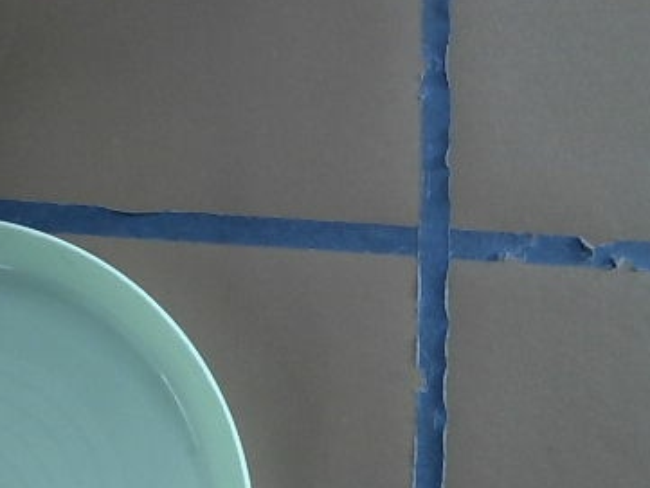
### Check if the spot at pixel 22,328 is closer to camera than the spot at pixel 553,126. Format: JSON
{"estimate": true}

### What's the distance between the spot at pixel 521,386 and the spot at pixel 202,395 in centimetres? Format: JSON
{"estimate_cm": 9.8}

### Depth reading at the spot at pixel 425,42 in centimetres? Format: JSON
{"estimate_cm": 28.6}

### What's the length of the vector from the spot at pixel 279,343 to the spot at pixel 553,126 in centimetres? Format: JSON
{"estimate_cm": 11.5}

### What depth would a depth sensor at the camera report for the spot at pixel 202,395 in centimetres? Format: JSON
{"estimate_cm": 23.8}

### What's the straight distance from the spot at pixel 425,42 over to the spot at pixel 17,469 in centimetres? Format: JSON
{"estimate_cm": 18.8}

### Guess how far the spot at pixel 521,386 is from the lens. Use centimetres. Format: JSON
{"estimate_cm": 26.1}

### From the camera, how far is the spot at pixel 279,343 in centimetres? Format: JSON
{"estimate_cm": 25.6}

